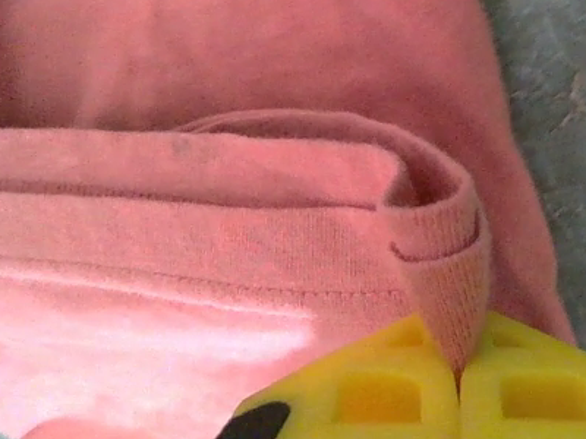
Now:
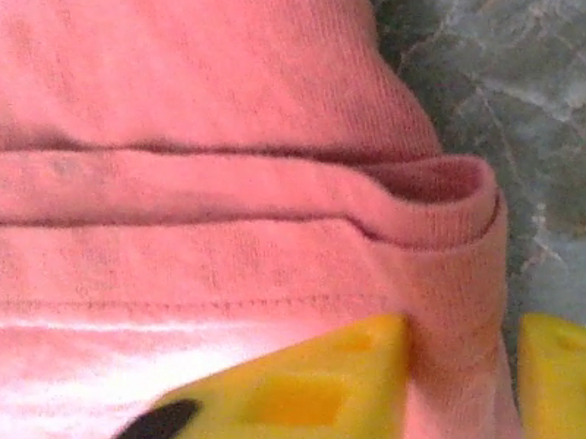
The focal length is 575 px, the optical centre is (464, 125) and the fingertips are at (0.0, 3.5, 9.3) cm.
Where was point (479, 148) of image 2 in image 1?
[526, 18]
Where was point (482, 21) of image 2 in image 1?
out of view
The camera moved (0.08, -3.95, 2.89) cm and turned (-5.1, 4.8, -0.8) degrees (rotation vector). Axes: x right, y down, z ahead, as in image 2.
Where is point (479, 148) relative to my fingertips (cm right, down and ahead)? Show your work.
In image 1: (526, 18)
Lens distortion: small
Corrected for the turn = (526, 18) rotated by (5.1, -4.8, 0.8) degrees = (480, -35)
Parallax in y = -35 - 148 = -183 px
Pixels from centre = -35 - 125 = -160 px
Depth = (focal length * move down - pixels from centre * move ahead) / parallax = (575 * (-3.95) - (-160) * 2.89) / (-183) = (-2271.25 - (-462.4)) / (-183) = -1808.85 / (-183) = 9.9 cm
Right of the camera = (x - centre x) * depth / focal length = (479 - 464) * 9.9 / 575 = 0.3 cm
Down from the camera = (y - centre y) * depth / focal length = (148 - 125) * 9.9 / 575 = 0.4 cm
From the fingertips = (right, down, depth) - fingertips = (0.3, 0.4, 9.9) - (0.0, 3.5, 9.3) = (0.3, -3.1, 0.6) cm
Between the fingers? no
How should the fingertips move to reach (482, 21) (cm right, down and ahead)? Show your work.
In image 1: out of view, so can't triangulate
Depth by eye ≈ 8.9 cm
Right of the camera = (x - centre x) * depth / focal length = (482 - 464) * 8.9 / 575 = 0.3 cm
Down from the camera = (y - centre y) * depth / focal length = (21 - 125) * 8.9 / 575 = -1.6 cm
From the fingertips = (right, down, depth) - fingertips = (0.3, -1.6, 8.9) - (0.0, 3.5, 9.3) = (0.3, -5.1, -0.4) cm
Between the fingers? no
